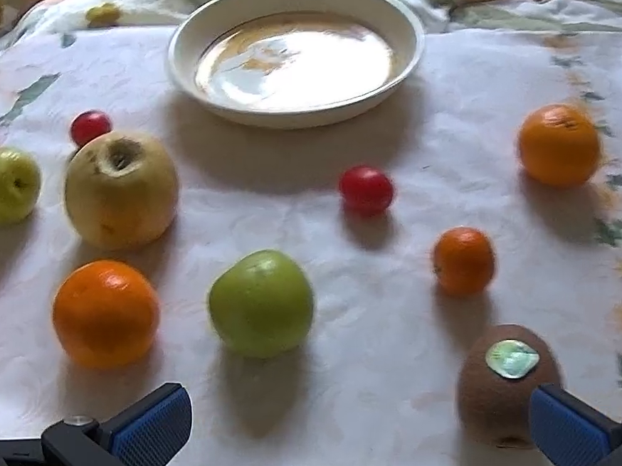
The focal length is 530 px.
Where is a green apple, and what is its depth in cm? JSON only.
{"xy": [260, 302], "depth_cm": 23.3}
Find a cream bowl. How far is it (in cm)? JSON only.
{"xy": [283, 52], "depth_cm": 39.8}
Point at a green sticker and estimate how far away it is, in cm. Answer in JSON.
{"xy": [512, 360], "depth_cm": 21.9}
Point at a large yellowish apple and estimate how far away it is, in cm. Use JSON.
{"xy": [121, 183], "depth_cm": 25.8}
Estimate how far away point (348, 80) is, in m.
0.38
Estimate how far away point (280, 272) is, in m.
0.24
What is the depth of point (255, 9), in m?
0.42
